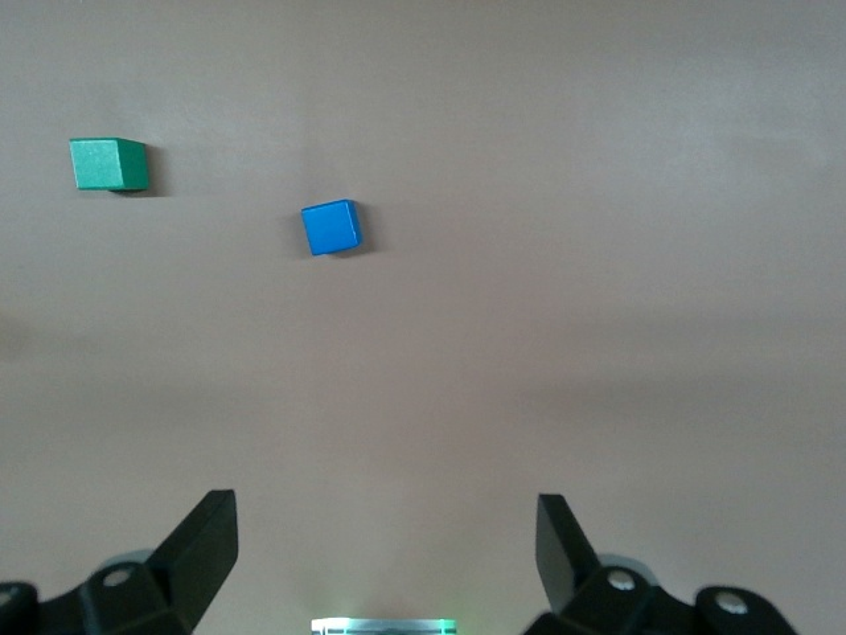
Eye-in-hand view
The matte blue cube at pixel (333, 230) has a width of 53 mm.
